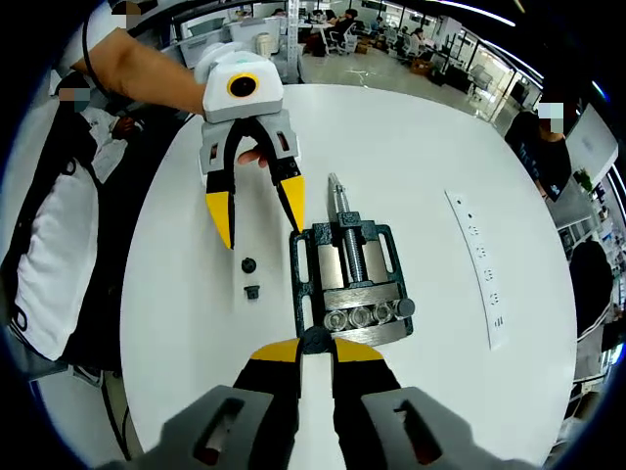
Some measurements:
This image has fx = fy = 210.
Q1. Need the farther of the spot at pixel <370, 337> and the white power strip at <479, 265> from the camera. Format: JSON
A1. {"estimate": "white power strip at <479, 265>"}

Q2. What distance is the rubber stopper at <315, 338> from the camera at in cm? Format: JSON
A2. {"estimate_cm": 12.1}

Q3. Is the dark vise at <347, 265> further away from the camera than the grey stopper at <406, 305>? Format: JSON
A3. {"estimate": true}

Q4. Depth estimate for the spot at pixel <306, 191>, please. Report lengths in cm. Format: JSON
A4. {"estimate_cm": 30.3}

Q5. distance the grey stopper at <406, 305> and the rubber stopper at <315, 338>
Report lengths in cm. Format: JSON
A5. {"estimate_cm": 10.2}

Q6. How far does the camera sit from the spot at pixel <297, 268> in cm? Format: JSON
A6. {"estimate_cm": 24.8}

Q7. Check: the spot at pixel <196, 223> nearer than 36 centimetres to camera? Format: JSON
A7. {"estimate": true}

